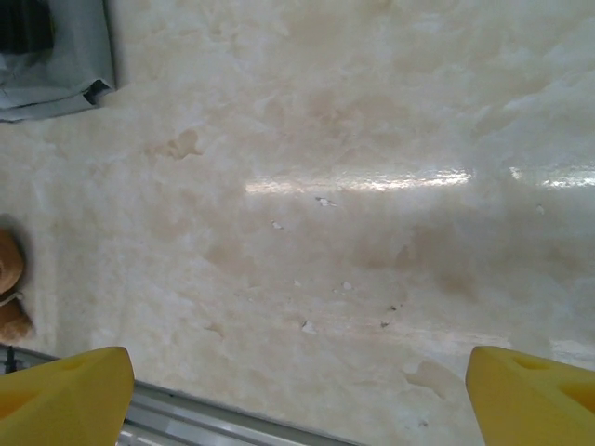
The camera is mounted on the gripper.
In camera coordinates, the shirt at [56, 65] has a depth of 0.390 metres.
Along the camera's viewing axis, the spot at [254, 279] is 0.349 metres out.
The z-distance from the camera to the spot at [571, 377] is 0.072 metres.
The spot at [530, 232] is at a depth of 0.243 metres.
The camera is separated from the spot at [39, 44] by 0.377 metres.
Between the spot at [380, 124] and the spot at [240, 267], the greater distance from the camera belongs to the spot at [240, 267].
The range from the camera to the spot at [555, 313] is 0.243 metres.
